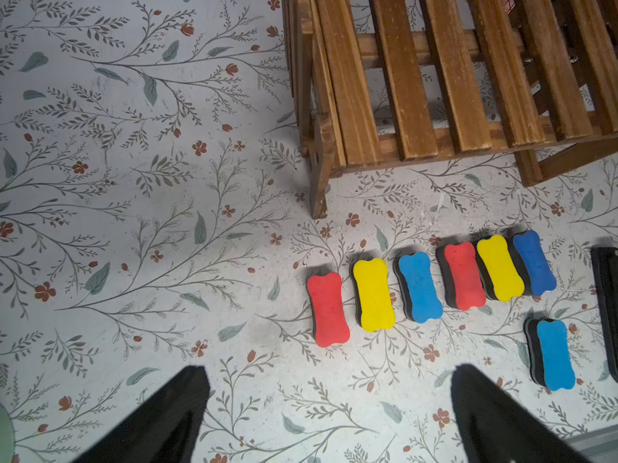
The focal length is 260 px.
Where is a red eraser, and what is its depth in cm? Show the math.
Position in the image: (324, 286)
Edge pixels: (313, 312), (343, 307)
Size in the image = √((343 - 313)² + (312 - 307)²) = 30 px
Physical size ≈ 3.1 cm
Depth = focal length × physical size / size in the image = 260 × 3.1 / 30 = 26.9 cm
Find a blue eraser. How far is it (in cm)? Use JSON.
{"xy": [527, 245], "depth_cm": 30.5}
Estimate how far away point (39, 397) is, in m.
0.25
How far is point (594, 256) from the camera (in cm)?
33.1
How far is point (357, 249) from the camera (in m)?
0.30
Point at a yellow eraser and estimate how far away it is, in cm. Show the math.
Position in the image: (370, 271)
Edge pixels: (358, 297), (389, 293)
Size in the image = √((389 - 358)² + (297 - 293)²) = 31 px
Physical size ≈ 3.4 cm
Depth = focal length × physical size / size in the image = 260 × 3.4 / 31 = 28.5 cm
